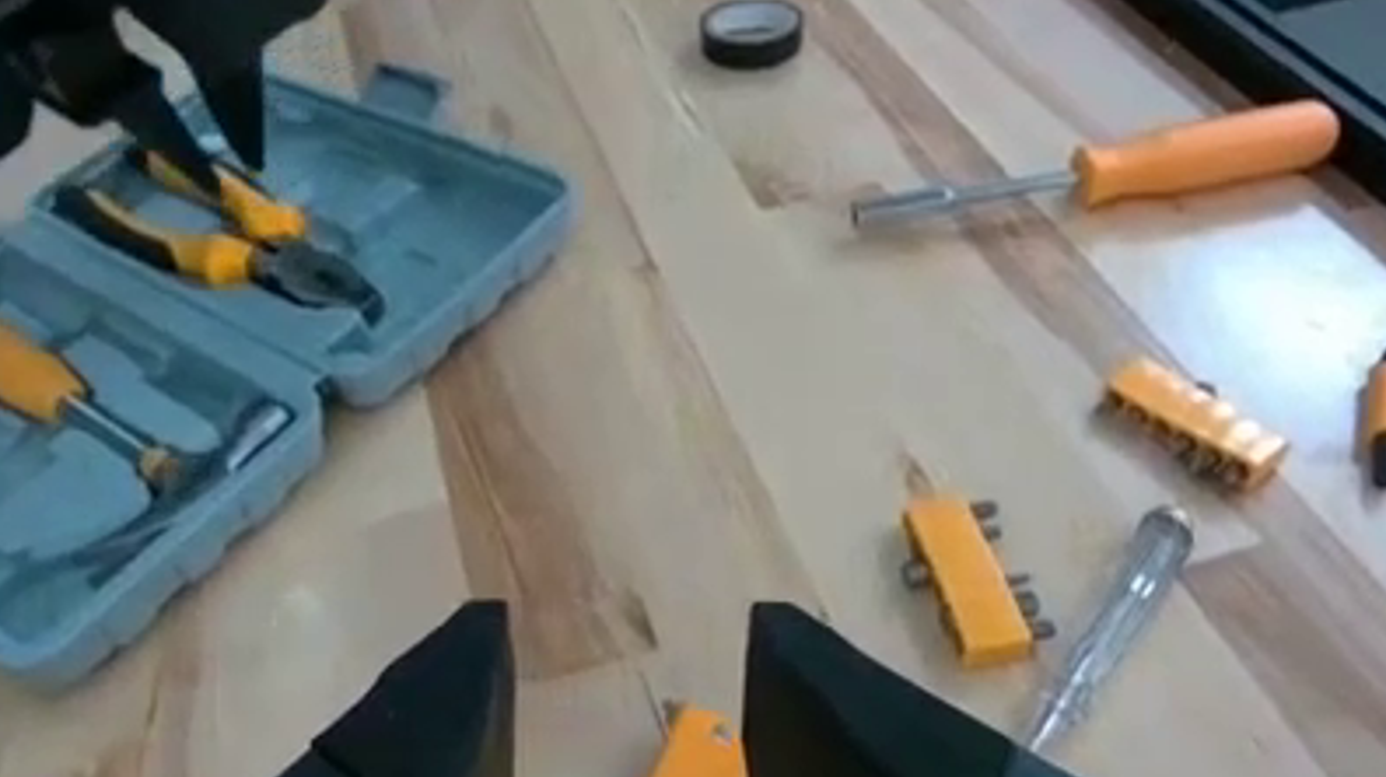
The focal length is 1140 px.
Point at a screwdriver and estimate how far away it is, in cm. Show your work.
Pixel: (1268, 141)
Edge pixels: (854, 224), (1337, 127)
Size in pixels = sqrt((1337 - 854)^2 + (224 - 127)^2) = 493 px
Physical size ≈ 16.8 cm
Distance = focal length * physical size / size in pixels = 1140 * 16.8 / 493 = 38.8 cm
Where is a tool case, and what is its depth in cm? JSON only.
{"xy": [1, 509], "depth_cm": 35.9}
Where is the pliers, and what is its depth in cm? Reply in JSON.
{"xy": [264, 257], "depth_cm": 42.2}
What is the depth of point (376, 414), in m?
0.388
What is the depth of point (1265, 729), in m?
0.274
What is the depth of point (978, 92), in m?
0.466
